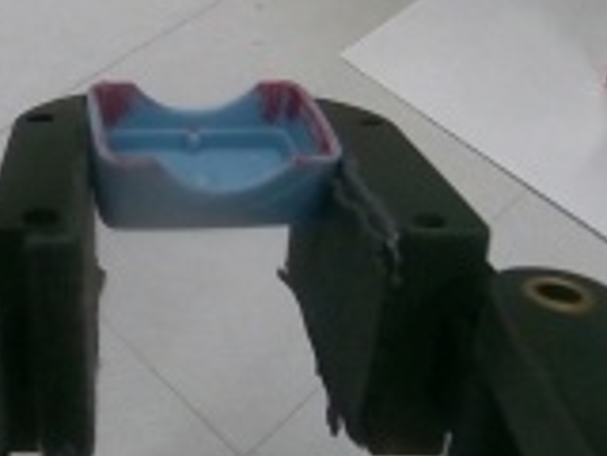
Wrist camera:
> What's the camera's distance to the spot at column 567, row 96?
approximately 22.4 cm
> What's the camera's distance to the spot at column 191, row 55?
approximately 20.9 cm
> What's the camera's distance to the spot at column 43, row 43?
approximately 20.2 cm
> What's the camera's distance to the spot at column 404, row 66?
approximately 22.0 cm
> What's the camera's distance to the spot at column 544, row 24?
approximately 24.0 cm
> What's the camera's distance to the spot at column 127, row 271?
approximately 16.8 cm
